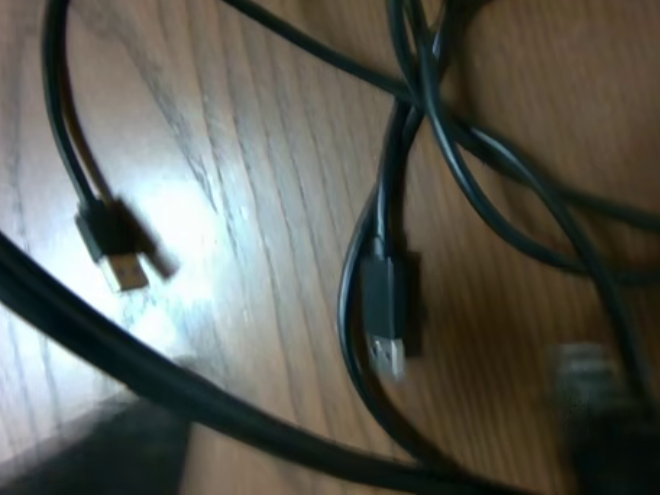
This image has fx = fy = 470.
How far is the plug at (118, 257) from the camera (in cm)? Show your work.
Real span ≈ 3.3 cm
Edge pixels: (92, 203), (134, 288)
Apparent span = √((134 - 92)² + (288 - 203)²) = 95 px
Depth = focal length × real span / apparent span = 470 × 3.3 / 95 = 16.3 cm
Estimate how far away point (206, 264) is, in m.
0.17
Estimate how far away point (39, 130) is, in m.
0.17
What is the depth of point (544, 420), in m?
0.16
